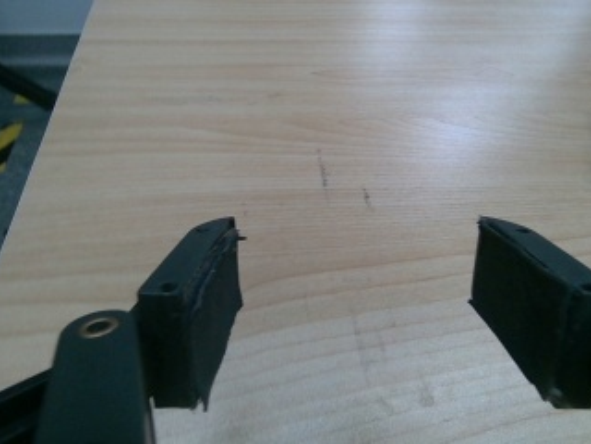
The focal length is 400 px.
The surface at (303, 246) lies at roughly 19.0cm from the camera.
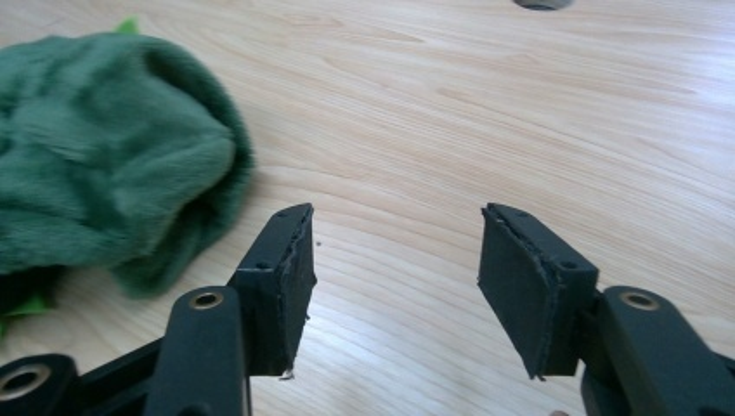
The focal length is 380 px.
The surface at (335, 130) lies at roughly 22.9cm from the camera.
